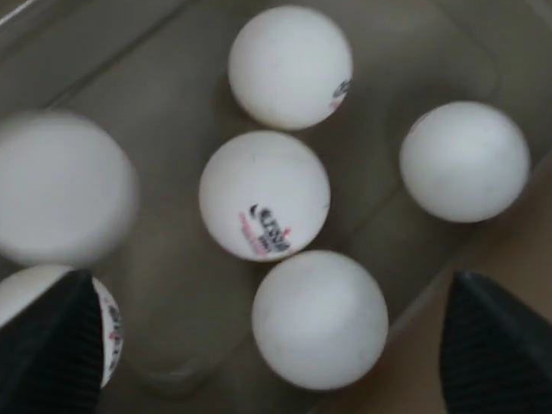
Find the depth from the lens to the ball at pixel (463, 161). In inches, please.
The ball at pixel (463, 161) sits about 8.4 inches away.
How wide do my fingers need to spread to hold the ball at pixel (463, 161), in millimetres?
Somewhere near 41 millimetres.
